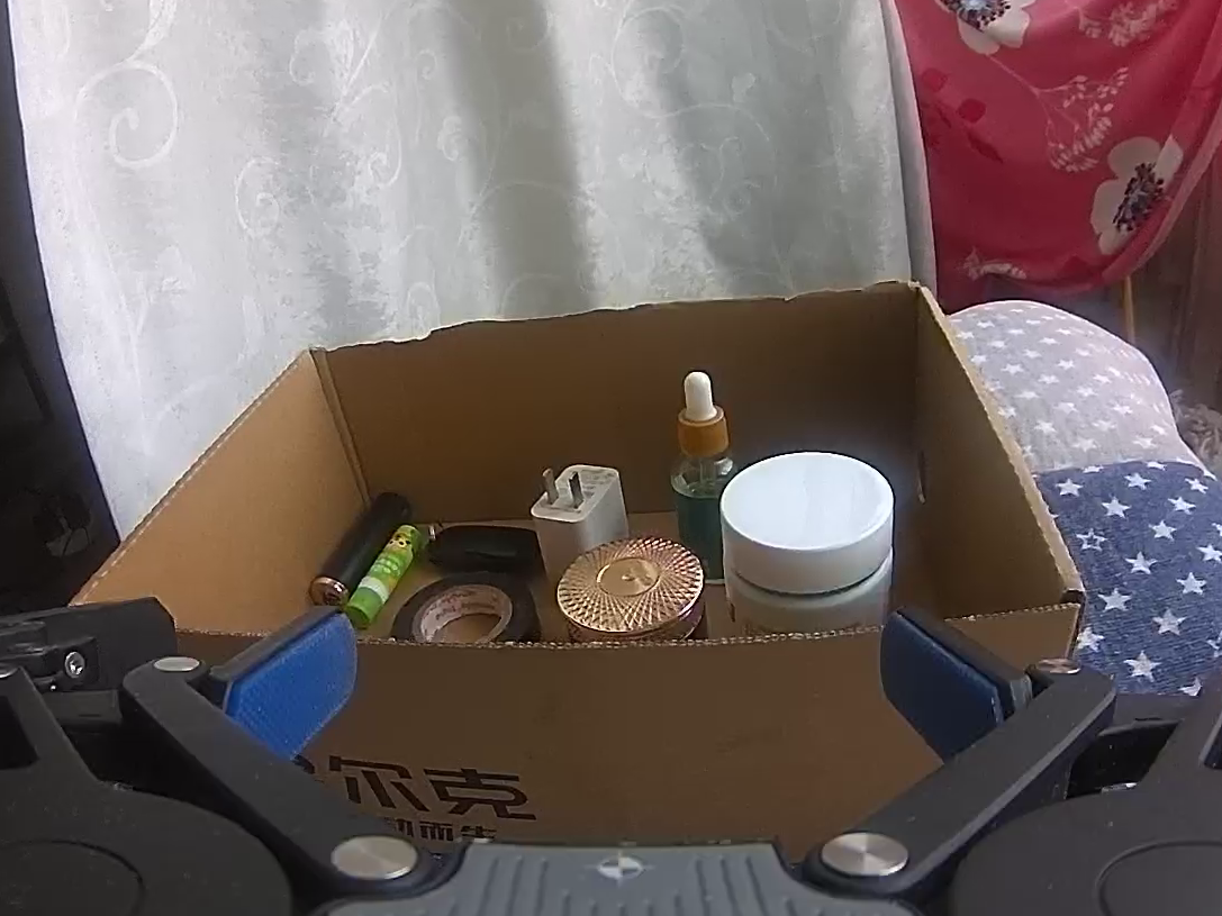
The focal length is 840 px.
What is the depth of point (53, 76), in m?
0.372
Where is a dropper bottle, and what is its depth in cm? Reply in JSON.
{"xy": [703, 468], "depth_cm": 35.3}
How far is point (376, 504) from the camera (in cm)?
44.5
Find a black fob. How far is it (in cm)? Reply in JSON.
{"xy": [483, 544], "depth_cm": 41.2}
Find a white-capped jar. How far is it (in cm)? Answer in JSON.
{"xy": [806, 535], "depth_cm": 22.7}
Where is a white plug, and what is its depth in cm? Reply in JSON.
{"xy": [578, 508], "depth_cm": 36.2}
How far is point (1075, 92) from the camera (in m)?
1.120
